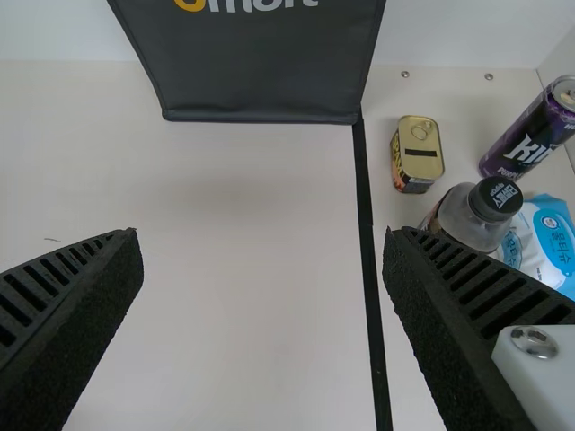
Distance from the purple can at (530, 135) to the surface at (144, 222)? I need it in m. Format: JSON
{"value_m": 0.497}
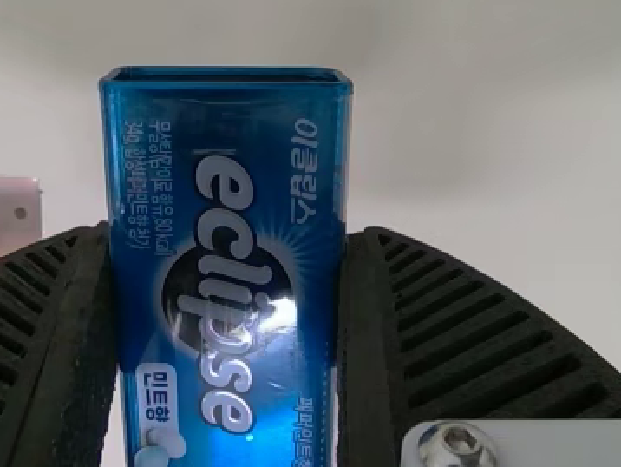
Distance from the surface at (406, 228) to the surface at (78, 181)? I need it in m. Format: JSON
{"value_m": 0.098}
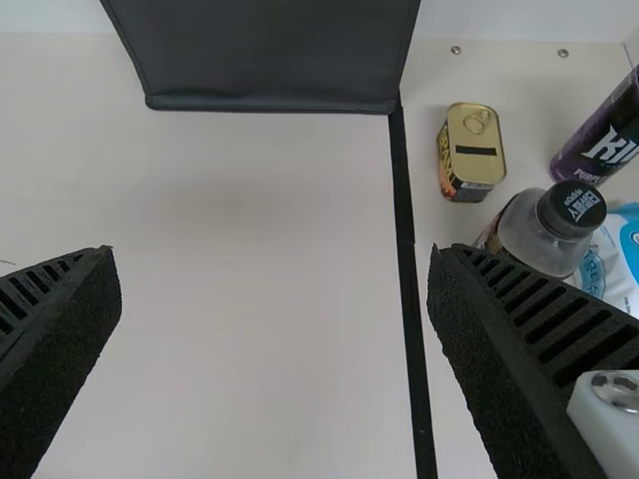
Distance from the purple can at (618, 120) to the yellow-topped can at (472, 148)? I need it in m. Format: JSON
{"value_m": 0.129}
